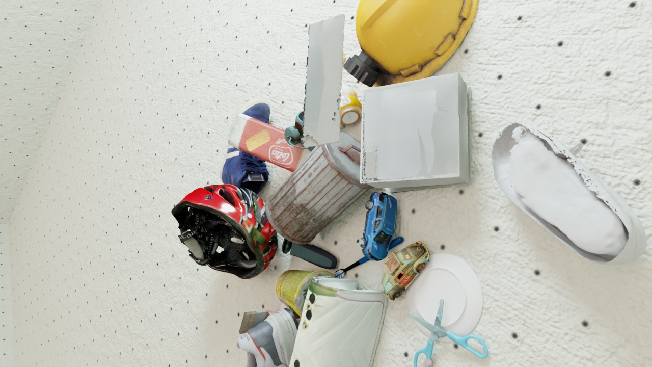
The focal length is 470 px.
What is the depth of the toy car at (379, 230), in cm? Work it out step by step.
Opposite edges: (384, 192), (372, 260)
Real size across the view ~ 11.7 cm
Size in pixels = sqrt((384 - 372)**2 + (260 - 192)**2) = 69 px
Distance from the camera = focal length * real size / size in pixels = 470 * 11.7 / 69 = 79.7 cm
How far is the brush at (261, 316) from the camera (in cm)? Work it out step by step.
Opposite edges: (240, 324), (298, 316)
Real size across the view ~ 11.2 cm
Size in pixels = sqrt((298 - 240)**2 + (324 - 316)**2) = 59 px
Distance from the camera = focal length * real size / size in pixels = 470 * 11.2 / 59 = 89.2 cm
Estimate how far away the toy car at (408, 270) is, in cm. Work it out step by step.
Opposite edges: (423, 243), (383, 291)
Real size across the view ~ 10.2 cm
Size in pixels = sqrt((423 - 383)**2 + (291 - 243)**2) = 62 px
Distance from the camera = focal length * real size / size in pixels = 470 * 10.2 / 62 = 77.3 cm
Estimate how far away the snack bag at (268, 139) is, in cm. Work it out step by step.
Opposite edges: (231, 127), (304, 158)
Real size across the view ~ 16.9 cm
Size in pixels = sqrt((304 - 231)**2 + (158 - 127)**2) = 79 px
Distance from the camera = focal length * real size / size in pixels = 470 * 16.9 / 79 = 100.5 cm
